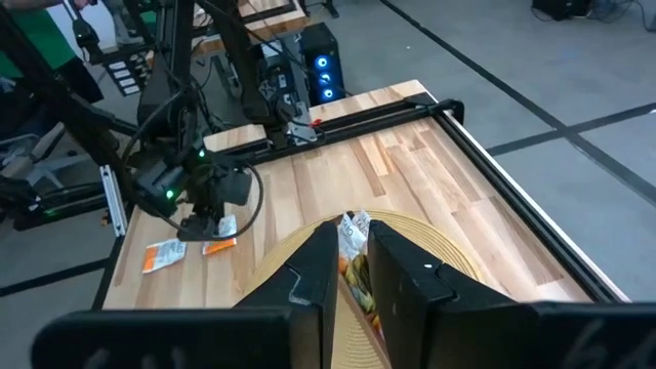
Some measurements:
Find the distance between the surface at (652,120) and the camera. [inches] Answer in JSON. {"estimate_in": 71.7}
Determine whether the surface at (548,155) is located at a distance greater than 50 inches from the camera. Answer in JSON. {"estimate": true}
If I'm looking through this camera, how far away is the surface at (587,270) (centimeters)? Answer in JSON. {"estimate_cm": 45.0}
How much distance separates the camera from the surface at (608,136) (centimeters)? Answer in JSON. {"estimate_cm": 179.3}
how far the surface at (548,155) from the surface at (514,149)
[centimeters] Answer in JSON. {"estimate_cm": 17.1}
